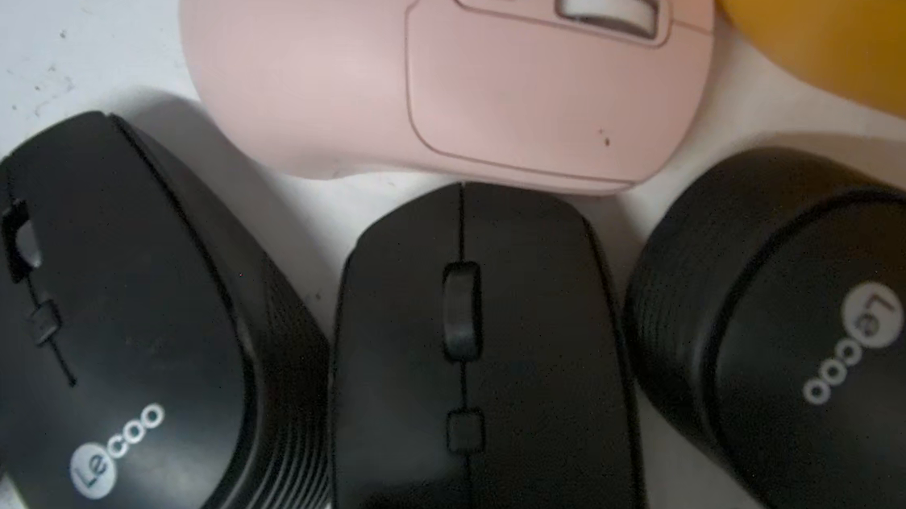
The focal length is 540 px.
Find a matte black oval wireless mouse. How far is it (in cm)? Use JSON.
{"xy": [482, 391], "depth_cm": 9.5}
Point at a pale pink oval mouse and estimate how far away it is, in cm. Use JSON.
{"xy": [450, 15], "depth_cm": 8.8}
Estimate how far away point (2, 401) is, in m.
0.10
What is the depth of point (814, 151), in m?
0.12
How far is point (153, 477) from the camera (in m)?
0.10
